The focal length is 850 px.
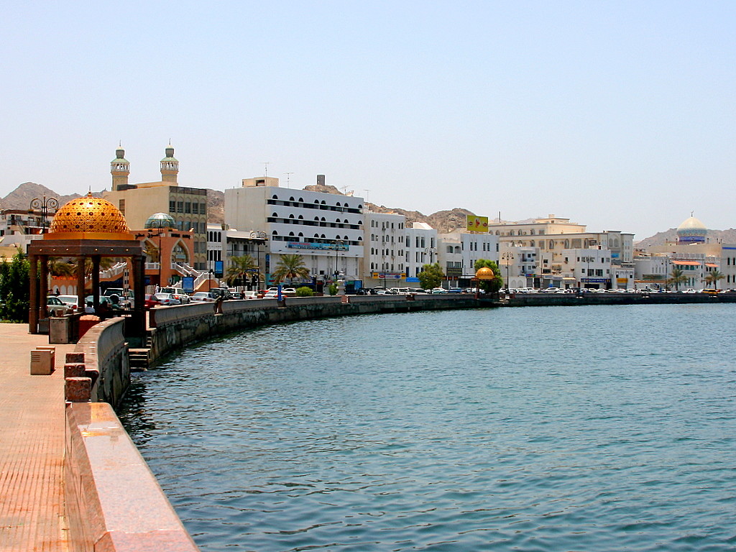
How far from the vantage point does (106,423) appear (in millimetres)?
11648

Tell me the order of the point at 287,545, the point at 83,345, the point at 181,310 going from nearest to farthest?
the point at 287,545 < the point at 83,345 < the point at 181,310

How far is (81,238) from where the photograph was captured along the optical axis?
1396 inches

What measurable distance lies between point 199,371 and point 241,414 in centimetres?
1229

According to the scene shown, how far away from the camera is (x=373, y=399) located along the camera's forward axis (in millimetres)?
30031

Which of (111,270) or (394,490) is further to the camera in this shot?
(111,270)

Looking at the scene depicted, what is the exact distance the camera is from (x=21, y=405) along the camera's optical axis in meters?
17.7

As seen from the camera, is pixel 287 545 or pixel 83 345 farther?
pixel 83 345

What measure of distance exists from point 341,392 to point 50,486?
20.1 metres

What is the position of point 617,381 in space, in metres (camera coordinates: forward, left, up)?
(37.22, -10.95, -4.63)

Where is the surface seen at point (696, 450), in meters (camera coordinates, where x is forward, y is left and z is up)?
(22.17, -8.59, -4.56)

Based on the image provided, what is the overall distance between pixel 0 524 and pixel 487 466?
12.1 metres

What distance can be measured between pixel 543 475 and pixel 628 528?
11.6ft

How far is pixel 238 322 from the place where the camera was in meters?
66.4

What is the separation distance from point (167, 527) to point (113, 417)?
619 centimetres

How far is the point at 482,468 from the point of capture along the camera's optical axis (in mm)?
19547

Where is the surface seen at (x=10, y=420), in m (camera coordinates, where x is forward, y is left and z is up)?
(16.12, 6.81, -2.74)

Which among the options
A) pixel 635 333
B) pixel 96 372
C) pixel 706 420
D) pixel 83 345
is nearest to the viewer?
pixel 96 372

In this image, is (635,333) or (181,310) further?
(635,333)

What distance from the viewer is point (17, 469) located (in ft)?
40.9

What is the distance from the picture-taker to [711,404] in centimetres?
3047

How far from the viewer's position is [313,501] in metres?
16.6

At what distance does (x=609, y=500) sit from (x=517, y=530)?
2.99 metres
